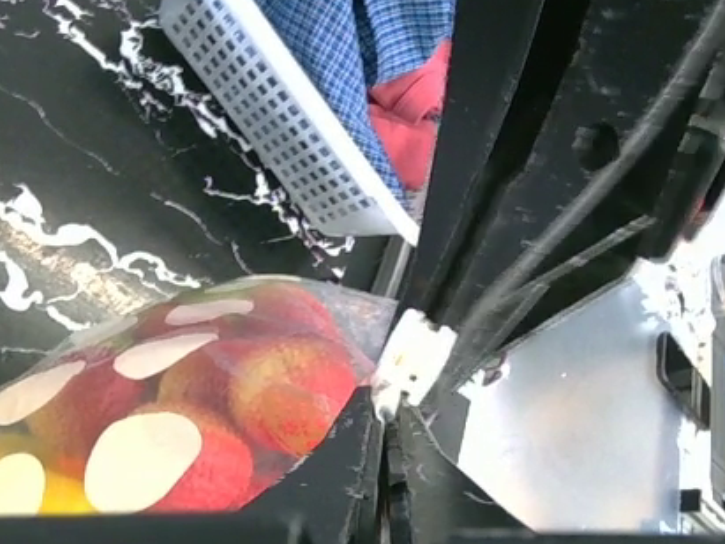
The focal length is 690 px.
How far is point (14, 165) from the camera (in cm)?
37.1
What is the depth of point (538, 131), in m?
0.132
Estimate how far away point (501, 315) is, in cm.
14.9
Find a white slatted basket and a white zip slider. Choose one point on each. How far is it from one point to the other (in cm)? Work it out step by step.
White slatted basket: at (274, 117), depth ≈ 43.9 cm
White zip slider: at (413, 359), depth ≈ 15.1 cm
Offset in the image plane ≈ 15.9 cm
Depth offset = 43.9 − 15.1 = 28.8 cm
Straight-line distance = √(offset in the image plane² + depth offset²) = √(15.9² + 28.8²) = 32.9 cm
